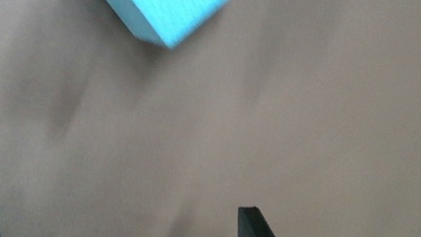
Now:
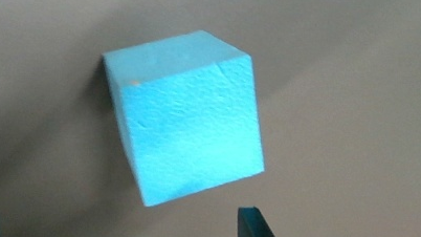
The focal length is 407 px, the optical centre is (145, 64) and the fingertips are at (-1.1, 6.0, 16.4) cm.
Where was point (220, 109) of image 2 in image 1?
out of view
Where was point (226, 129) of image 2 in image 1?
out of view
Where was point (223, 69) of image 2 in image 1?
out of view
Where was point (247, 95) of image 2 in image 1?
out of view
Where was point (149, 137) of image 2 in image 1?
out of view
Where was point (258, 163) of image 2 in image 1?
out of view
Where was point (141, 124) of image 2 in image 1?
out of view
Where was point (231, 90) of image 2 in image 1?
out of view
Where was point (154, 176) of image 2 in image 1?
[158, 4]
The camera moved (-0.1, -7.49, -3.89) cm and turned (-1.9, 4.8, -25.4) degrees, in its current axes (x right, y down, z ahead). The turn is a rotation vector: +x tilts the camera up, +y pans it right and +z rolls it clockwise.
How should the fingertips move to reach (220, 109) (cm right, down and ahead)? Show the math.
In image 1: out of view, so can't triangulate
Depth by eye: about 18.0 cm
Right of the camera = (x - centre x) * depth / focal length = (220 - 145) * 18.0 / 407 = 3.3 cm
Down from the camera = (y - centre y) * depth / focal length = (109 - 64) * 18.0 / 407 = 2.0 cm
Offset = (right, down, depth) - fingertips = (3.3, 2.0, 18.0) - (-1.1, 6.0, 16.4) = (4.4, -4.0, 1.6) cm
Would the fingertips close on that exact spot? no
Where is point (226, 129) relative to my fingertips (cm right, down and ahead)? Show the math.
In image 1: out of view, so can't triangulate
Depth by eye: about 18.3 cm
Right of the camera = (x - centre x) * depth / focal length = (226 - 145) * 18.3 / 407 = 3.6 cm
Down from the camera = (y - centre y) * depth / focal length = (129 - 64) * 18.3 / 407 = 2.9 cm
Offset = (right, down, depth) - fingertips = (3.6, 2.9, 18.3) - (-1.1, 6.0, 16.4) = (4.7, -3.1, 1.9) cm
Would the fingertips close on that exact spot? no
